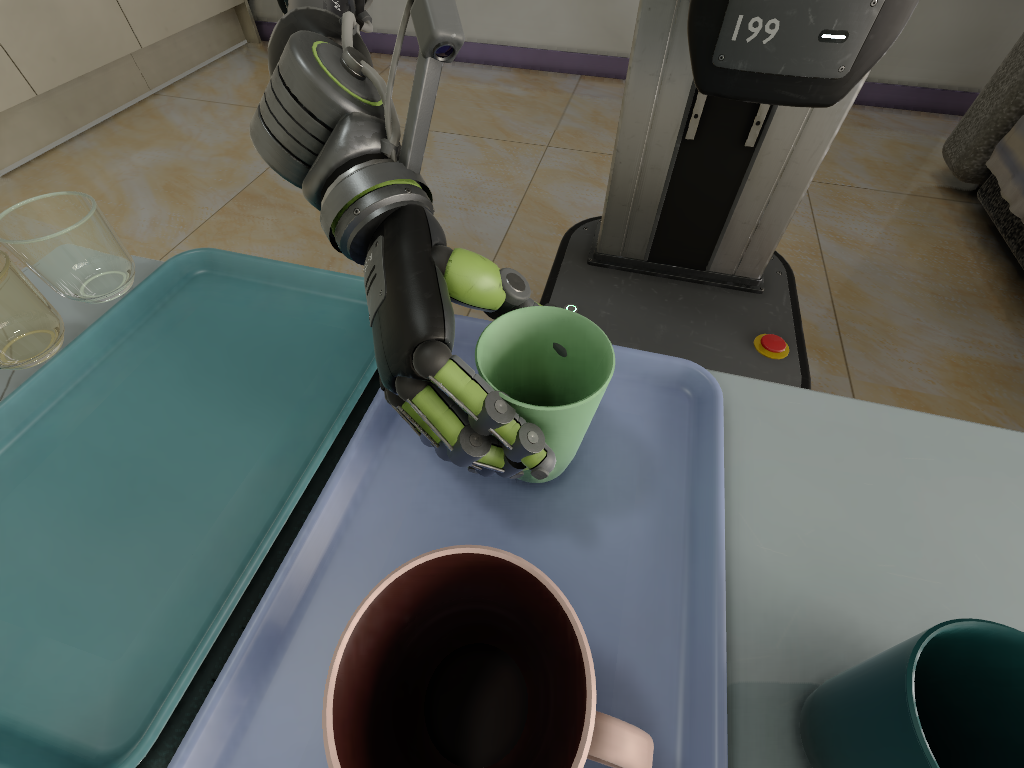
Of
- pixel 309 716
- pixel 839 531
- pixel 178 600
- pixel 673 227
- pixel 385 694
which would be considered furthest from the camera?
pixel 673 227

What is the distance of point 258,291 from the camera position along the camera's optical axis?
417 millimetres

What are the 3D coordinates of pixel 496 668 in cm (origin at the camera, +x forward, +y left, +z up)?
(23.5, 0.8, -14.3)

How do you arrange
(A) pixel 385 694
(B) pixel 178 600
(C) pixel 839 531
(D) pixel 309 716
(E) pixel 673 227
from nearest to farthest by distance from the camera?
(A) pixel 385 694, (D) pixel 309 716, (B) pixel 178 600, (C) pixel 839 531, (E) pixel 673 227

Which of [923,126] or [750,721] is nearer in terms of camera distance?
[750,721]

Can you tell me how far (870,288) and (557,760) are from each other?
1323 mm

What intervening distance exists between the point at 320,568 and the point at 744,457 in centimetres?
28.0

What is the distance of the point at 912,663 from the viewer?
15.8 centimetres

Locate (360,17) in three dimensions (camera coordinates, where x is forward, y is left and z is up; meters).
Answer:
(0.383, 0.124, 0.300)

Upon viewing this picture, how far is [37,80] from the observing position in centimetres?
139.2

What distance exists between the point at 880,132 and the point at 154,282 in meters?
2.146

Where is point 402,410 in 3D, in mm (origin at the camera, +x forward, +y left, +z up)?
(249, 58, -14)

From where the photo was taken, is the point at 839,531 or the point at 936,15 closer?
the point at 839,531

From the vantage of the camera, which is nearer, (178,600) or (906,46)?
(178,600)

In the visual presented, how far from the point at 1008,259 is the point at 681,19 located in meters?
1.270

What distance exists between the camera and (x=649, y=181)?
2.148ft

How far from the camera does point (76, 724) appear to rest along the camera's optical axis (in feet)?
0.738

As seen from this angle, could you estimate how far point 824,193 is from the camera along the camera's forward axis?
1.373 meters

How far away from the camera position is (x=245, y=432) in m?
0.327

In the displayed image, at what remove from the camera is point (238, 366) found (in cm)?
36.4

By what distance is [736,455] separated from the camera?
321mm

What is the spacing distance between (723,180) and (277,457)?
630mm

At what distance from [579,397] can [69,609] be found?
308 millimetres
